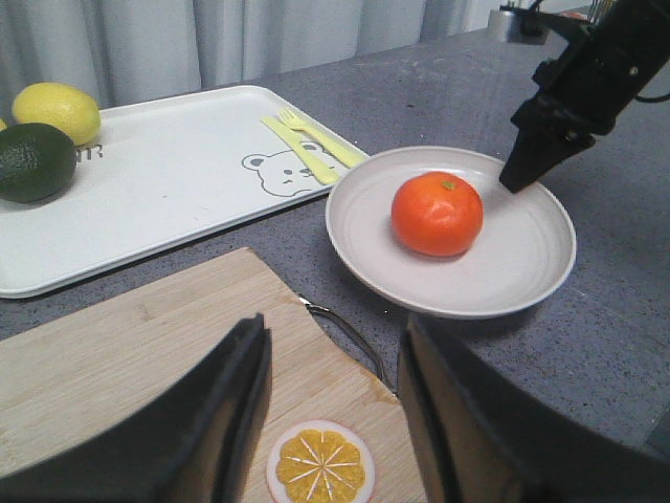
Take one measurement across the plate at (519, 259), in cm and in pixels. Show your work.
Actual size ~ 19.2 cm
Edges: (329, 232), (574, 232)
Size in the image = 574 - 329 = 245 px
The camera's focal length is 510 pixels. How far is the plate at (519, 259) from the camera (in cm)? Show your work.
Distance from the camera = focal length * actual size / size in the image = 510 * 19.2 / 245 = 40.0 cm
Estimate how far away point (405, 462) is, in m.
0.29
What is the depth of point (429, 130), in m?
0.68
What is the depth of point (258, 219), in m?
0.48
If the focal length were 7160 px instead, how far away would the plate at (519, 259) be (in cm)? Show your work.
Distance from the camera = focal length * actual size / size in the image = 7160 * 19.2 / 245 = 561.1 cm
